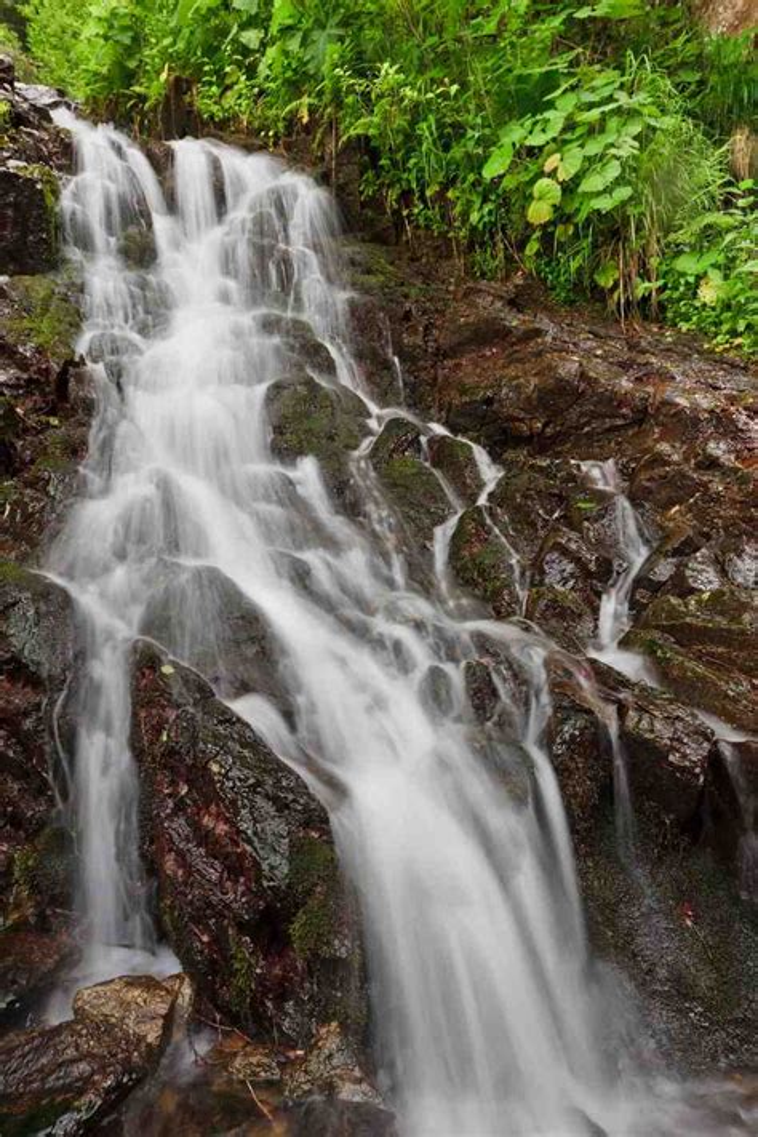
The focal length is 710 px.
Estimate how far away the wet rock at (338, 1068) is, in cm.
256.2
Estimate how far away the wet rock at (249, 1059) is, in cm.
262.1
